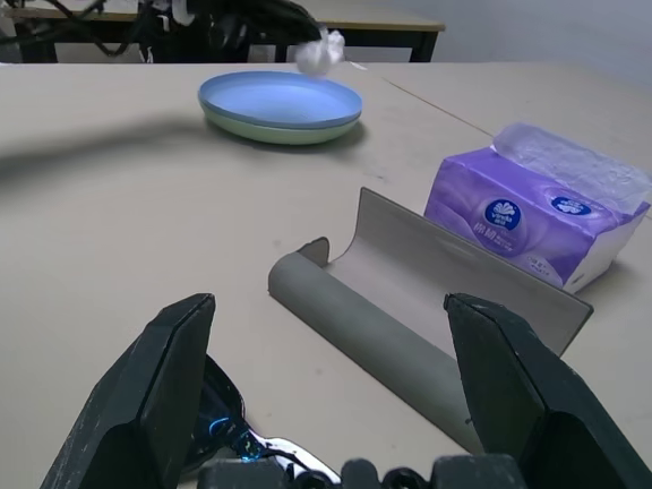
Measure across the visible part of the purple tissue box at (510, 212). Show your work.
True size ≈ 13.5 cm
Endpoints: (433, 186), (618, 250)
Apparent size = √((618 − 433)² + (250 − 186)²) = 196 px
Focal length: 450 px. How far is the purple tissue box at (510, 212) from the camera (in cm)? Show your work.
Depth = focal length × true size / apparent size = 450 × 13.5 / 196 = 31.0 cm
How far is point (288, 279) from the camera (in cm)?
27.0
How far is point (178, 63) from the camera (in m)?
0.680
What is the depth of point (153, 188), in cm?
37.1
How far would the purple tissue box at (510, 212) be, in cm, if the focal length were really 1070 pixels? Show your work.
Depth = focal length × true size / apparent size = 1070 × 13.5 / 196 = 73.7 cm
